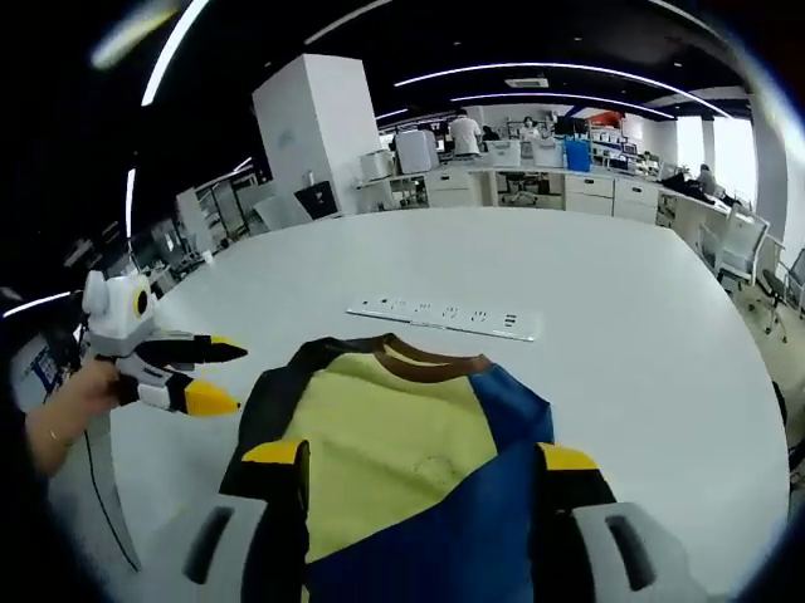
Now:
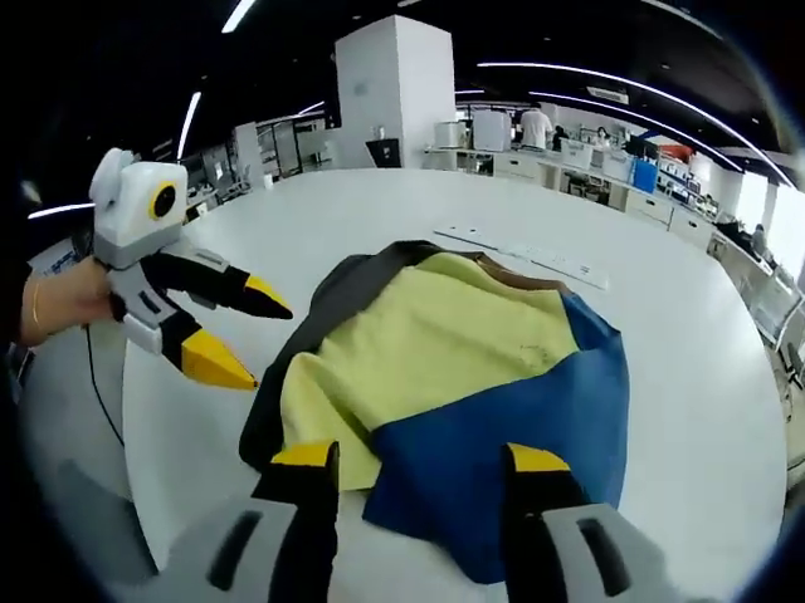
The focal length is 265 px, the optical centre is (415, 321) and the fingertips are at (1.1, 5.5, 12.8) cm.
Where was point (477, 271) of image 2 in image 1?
[378, 371]
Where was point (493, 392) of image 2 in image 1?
[397, 528]
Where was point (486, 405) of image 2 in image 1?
[391, 541]
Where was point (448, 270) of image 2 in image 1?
[353, 372]
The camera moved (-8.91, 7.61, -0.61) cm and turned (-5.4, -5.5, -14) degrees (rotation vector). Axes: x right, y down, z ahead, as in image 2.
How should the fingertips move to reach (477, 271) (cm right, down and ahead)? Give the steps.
Match in image 1: (378, 371)
Lens distortion: small
Corrected for the turn = (378, 371) rotated by (5.4, 5.5, 14) degrees = (396, 338)
Parallax in x = 396 − 477 = -81 px
Pixels from centre = 396 − 415 = -19 px
Depth = (focal length × move right − pixels from centre × move ahead) / parallax = (265 × (-8.91) − (-19) × (-0.61)) / (-81) = (-2361.15 − 11.59) / (-81) = -2372.74 / (-81) = 29.3 cm
Right of the camera ≈ 7.1 cm
Down from the camera ≈ -5.6 cm
From the fingertips = (right, down, depth) − fingertips = (7.1, -5.6, 29.3) − (1.1, 5.5, 12.8) = (6.0, -11.1, 16.5) cm
Between the fingers? no
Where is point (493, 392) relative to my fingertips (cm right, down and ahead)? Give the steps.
Match in image 1: (397, 528)
Lens distortion: too large to triangulate
Depth by eye ≈ 15.3 cm
Right of the camera ≈ 4.8 cm
Down from the camera ≈ 4.4 cm
From the fingertips = (right, down, depth) − fingertips = (4.8, 4.4, 15.3) − (1.1, 5.5, 12.8) = (3.7, -1.1, 2.5) cm
Between the fingers? no
